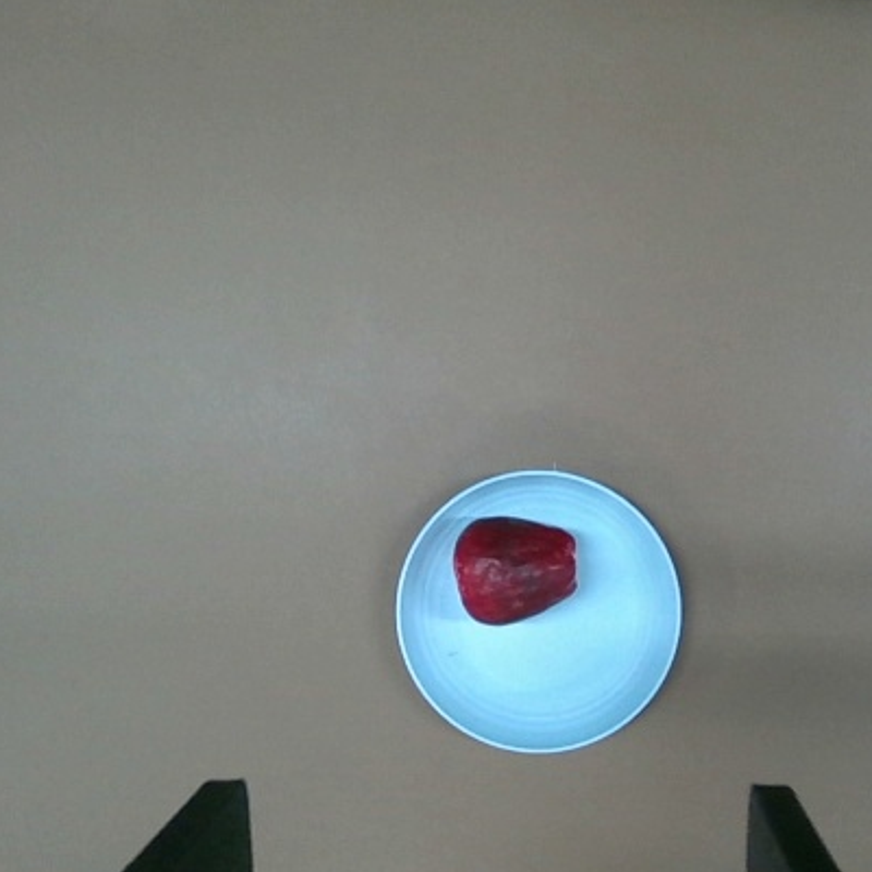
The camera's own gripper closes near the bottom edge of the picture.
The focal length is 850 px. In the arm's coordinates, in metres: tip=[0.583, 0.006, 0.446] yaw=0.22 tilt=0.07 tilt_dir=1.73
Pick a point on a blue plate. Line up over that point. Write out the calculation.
Blue plate: at (552, 681)
Where the gripper would land: (535, 602)
Gap right in the image: about 0.010 m
Gap up in the image: about -0.065 m
Image right, in the arm's axes = (cos(yaw), sin(yaw)) = (cos(0.22), sin(0.22)) = (0.976, 0.218)
Image up, in the arm's axes = (-sin(yaw), cos(yaw)) = (-0.218, 0.976)
Move = gap right * image right + gap up * image up = 0.010 * (0.976, 0.218) + (-0.065) * (-0.218, 0.976) = (0.024, -0.061) m
New position = tip + move = (0.583, 0.006) + (0.024, -0.061) = (0.607, -0.055) m
Distance to move = sqrt(0.024^2 + (-0.061)^2) = 0.066 m
Lined up to begin with (within 0.02 m)? 0.066 >= 0.02, so no
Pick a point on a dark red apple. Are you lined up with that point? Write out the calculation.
Dark red apple: at (513, 565)
Where the gripper would land: (535, 602)
Gap right in the image: about -0.013 m
Gap up in the image: about 0.025 m
Image right, in the arm's axes = (cos(yaw), sin(yaw)) = (cos(0.22), sin(0.22)) = (0.976, 0.218)
Image up, in the arm's axes = (-sin(yaw), cos(yaw)) = (-0.218, 0.976)
Move = gap right * image right + gap up * image up = -0.013 * (0.976, 0.218) + 0.025 * (-0.218, 0.976) = (-0.018, 0.022) m
New position = tip + move = (0.583, 0.006) + (-0.018, 0.022) = (0.565, 0.028) m
Distance to move = sqrt((-0.018)^2 + 0.022^2) = 0.028 m
Lined up (within 0.02 m)? 0.028 >= 0.02, so no
